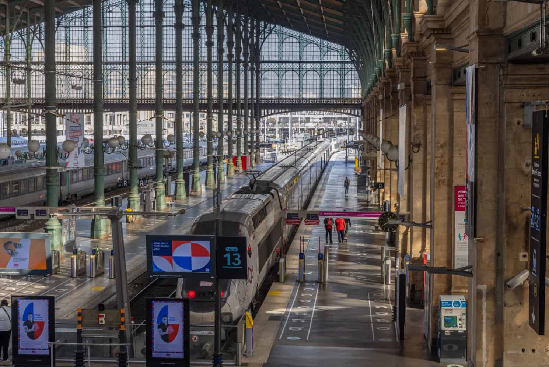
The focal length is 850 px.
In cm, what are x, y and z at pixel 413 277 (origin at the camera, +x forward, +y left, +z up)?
(3062, -498, -336)

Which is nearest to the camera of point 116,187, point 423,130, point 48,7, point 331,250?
point 423,130

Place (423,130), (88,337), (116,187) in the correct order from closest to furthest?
(88,337)
(423,130)
(116,187)

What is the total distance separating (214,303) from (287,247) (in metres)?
21.3

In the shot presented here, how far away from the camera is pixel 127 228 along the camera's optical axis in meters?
48.8

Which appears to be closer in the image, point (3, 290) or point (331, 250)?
point (3, 290)

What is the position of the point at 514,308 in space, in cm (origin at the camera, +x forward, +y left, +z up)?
(1679, -469, -244)

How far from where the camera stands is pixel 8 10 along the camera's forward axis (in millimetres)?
69185

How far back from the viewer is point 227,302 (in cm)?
2480

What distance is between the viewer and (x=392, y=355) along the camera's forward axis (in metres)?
23.0

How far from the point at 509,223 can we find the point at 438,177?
784cm

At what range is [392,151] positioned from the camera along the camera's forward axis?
108 feet

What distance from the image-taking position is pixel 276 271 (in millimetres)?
38442

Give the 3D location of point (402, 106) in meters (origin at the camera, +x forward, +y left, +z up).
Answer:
(28.46, -4.23, 2.53)

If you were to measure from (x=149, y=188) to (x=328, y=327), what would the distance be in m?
25.7

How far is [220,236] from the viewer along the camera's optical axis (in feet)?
70.6

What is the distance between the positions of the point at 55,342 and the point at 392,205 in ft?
86.6

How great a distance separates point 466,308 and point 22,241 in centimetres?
1181

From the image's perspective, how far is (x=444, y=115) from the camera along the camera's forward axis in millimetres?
23675

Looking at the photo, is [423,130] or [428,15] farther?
[423,130]

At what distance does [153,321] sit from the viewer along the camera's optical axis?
69.2 ft

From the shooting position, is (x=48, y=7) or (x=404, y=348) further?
(x=48, y=7)

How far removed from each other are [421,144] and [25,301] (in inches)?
585
